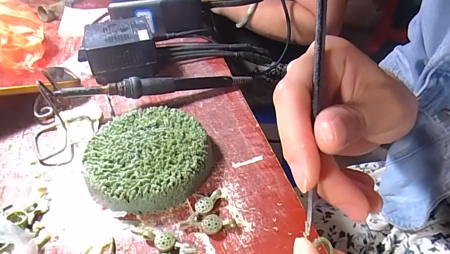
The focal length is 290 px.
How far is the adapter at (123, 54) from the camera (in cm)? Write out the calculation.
Edge pixels: (78, 54), (157, 54)
True span ≈ 9.9 cm
Span in pixels = 157 - 78 = 79 px
Distance = focal length · true span / span in pixels = 290 · 9.9 / 79 = 36.3 cm
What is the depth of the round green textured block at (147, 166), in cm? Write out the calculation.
Edge pixels: (82, 159), (212, 159)
True span ≈ 11.2 cm
Span in pixels = 212 - 82 = 130 px
Distance = focal length · true span / span in pixels = 290 · 11.2 / 130 = 25.0 cm
